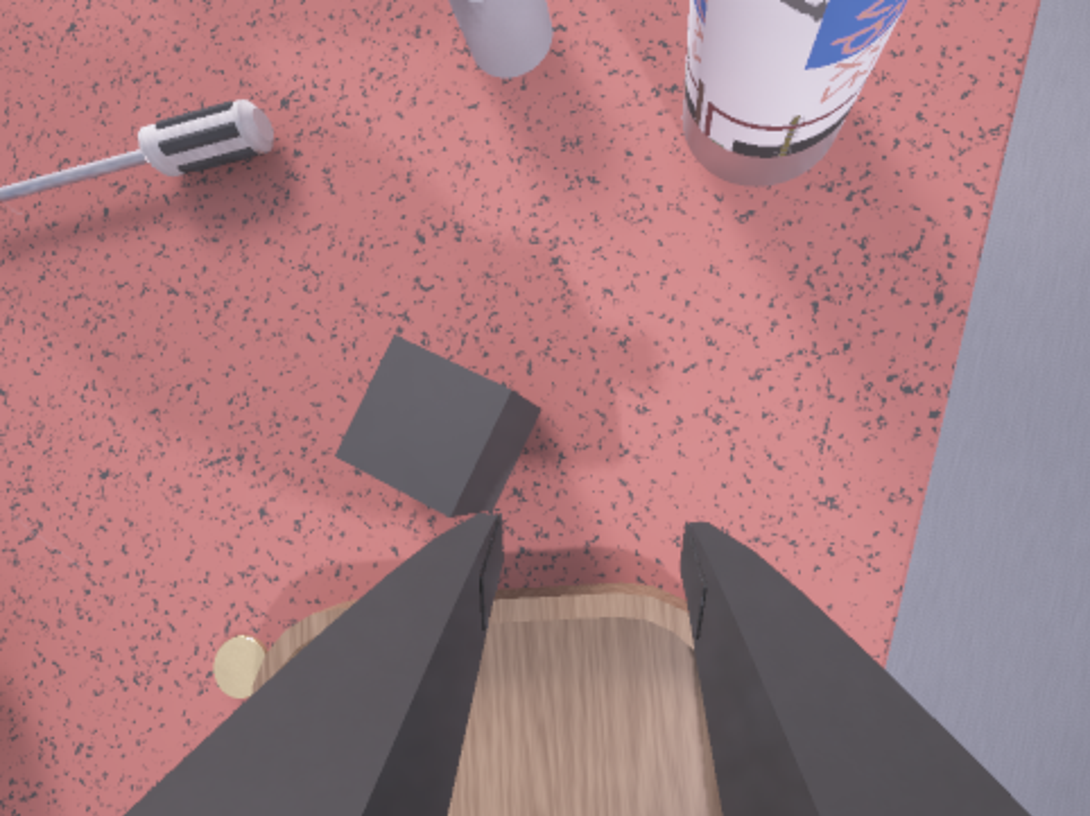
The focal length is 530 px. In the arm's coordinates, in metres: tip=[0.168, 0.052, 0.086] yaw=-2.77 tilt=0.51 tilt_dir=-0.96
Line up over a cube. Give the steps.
Cube: at (437, 430)
Spot straight below the gripper: (610, 524)
Offset right in the image ~ -0.042 m
Offset up in the image ~ 0.025 m
Image right, in the arm's axes = (cos(yaw), sin(yaw)) = (cos(-2.77), sin(-2.77)) = (-0.932, -0.363)
Image up, in the arm's axes = (-sin(yaw), cos(yaw)) = (0.363, -0.932)
Move = offset right * image right + offset up * image up = -0.042 * (-0.932, -0.363) + 0.025 * (0.363, -0.932) = (0.048, -0.008) m
Target = tip + move = (0.168, 0.052) + (0.048, -0.008) = (0.216, 0.044) m
Distance to move = sqrt(0.048**2 + (-0.008)**2) = 0.049 m
Already lined up (within 0.02 m)? 0.049 >= 0.02, so no
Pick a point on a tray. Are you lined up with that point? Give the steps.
Tray: at (577, 735)
Spot straight below the gripper: (610, 524)
Offset right in the image ~ -0.007 m
Offset up in the image ~ -0.060 m
Image right, in the arm's axes = (cos(yaw), sin(yaw)) = (cos(-2.77), sin(-2.77)) = (-0.932, -0.363)
Image up, in the arm's axes = (-sin(yaw), cos(yaw)) = (0.363, -0.932)
Move = offset right * image right + offset up * image up = -0.007 * (-0.932, -0.363) + (-0.060) * (0.363, -0.932) = (-0.015, 0.058) m
Target = tip + move = (0.168, 0.052) + (-0.015, 0.058) = (0.153, 0.110) m
Distance to move = sqrt((-0.015)**2 + 0.058**2) = 0.060 m
Lined up (within 0.02 m)? 0.060 >= 0.02, so no
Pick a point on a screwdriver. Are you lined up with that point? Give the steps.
Screwdriver: at (175, 148)
Spot straight below the gripper: (610, 524)
Offset right in the image ~ -0.151 m
Offset up in the image ~ 0.121 m
Image right, in the arm's axes = (cos(yaw), sin(yaw)) = (cos(-2.77), sin(-2.77)) = (-0.932, -0.363)
Image up, in the arm's axes = (-sin(yaw), cos(yaw)) = (0.363, -0.932)
Move = offset right * image right + offset up * image up = -0.151 * (-0.932, -0.363) + 0.121 * (0.363, -0.932) = (0.185, -0.058) m
Target = tip + move = (0.168, 0.052) + (0.185, -0.058) = (0.353, -0.006) m
Distance to move = sqrt(0.185**2 + (-0.058)**2) = 0.194 m
Lined up (within 0.02 m)? 0.194 >= 0.02, so no
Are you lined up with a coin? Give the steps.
Coin: at (238, 665)
Spot straight below the gripper: (610, 524)
Offset right in the image ~ -0.121 m
Offset up in the image ~ -0.051 m
Image right, in the arm's axes = (cos(yaw), sin(yaw)) = (cos(-2.77), sin(-2.77)) = (-0.932, -0.363)
Image up, in the arm's axes = (-sin(yaw), cos(yaw)) = (0.363, -0.932)
Move = offset right * image right + offset up * image up = -0.121 * (-0.932, -0.363) + (-0.051) * (0.363, -0.932) = (0.094, 0.091) m
Target = tip + move = (0.168, 0.052) + (0.094, 0.091) = (0.262, 0.143) m
Distance to move = sqrt(0.094**2 + 0.091**2) = 0.131 m
Lined up (within 0.02 m)? 0.131 >= 0.02, so no
